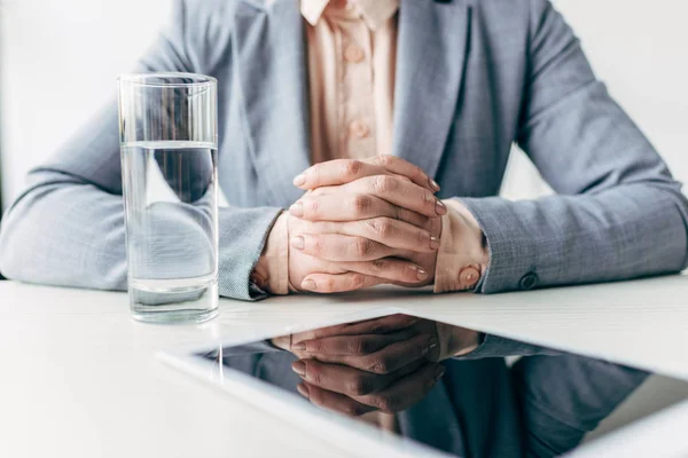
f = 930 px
- I'd like the real length of the drinking glass, please. Roughly is fine.
- 0.15 m
- Ignore everything else; how wide is the drinking glass? Roughly is fine.
- 0.06 m
- what is distance of the drinking glass to the camera
Roughly is fine.
- 0.56 m
- depth of the shirt cuff at pixel x=460, y=251
Roughly is fine.
- 0.70 m
